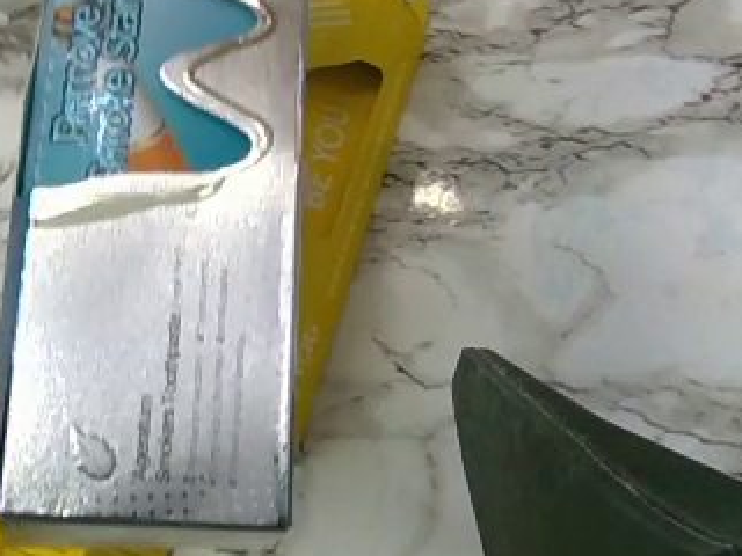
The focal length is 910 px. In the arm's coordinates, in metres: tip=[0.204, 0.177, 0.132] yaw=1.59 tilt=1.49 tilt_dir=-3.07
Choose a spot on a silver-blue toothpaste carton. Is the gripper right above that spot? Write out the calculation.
Silver-blue toothpaste carton: at (154, 253)
Going straight down, the gripper lands at: (208, 373)
Error right in the image ≈ -0.002 m
Error up in the image ≈ 0.017 m
Image right, in the arm's axes = (cos(yaw), sin(yaw)) = (cos(1.59), sin(1.59)) = (-0.019, 1.000)
Image up, in the arm's axes = (-sin(yaw), cos(yaw)) = (-1.000, -0.019)
Move = error right × image right + error up × image up = -0.002 × (-0.019, 1.000) + 0.017 × (-1.000, -0.019) = (-0.017, -0.002) m
Target = tip + move = (0.204, 0.177) + (-0.017, -0.002) = (0.187, 0.175) m
Length of the move = √((-0.017)² + (-0.002)²) = 0.017 m
Lined up (within 0.02 m)? 0.017 < 0.02, so yes
